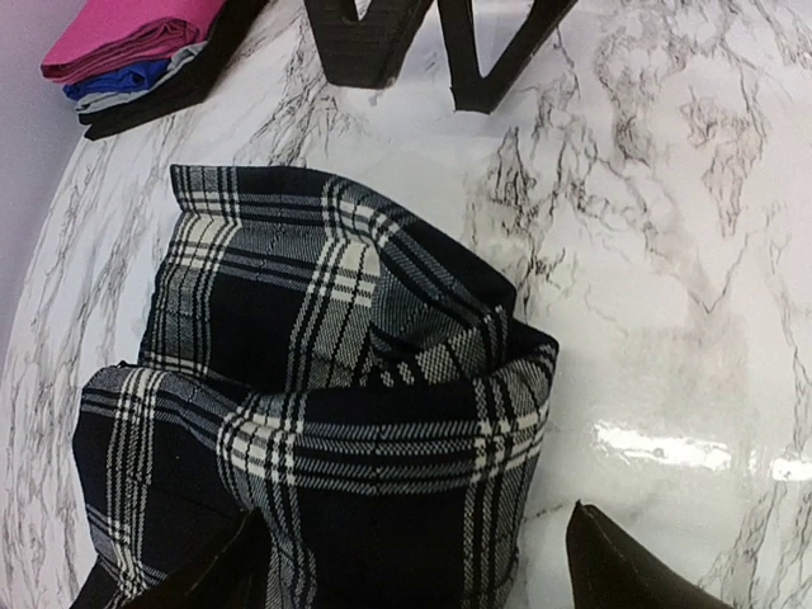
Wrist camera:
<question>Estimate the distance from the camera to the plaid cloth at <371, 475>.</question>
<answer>0.10 metres.</answer>
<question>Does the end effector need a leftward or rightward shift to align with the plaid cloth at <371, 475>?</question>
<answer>Left.</answer>
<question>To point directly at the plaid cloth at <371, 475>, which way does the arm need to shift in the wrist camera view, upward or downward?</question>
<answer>Up.</answer>
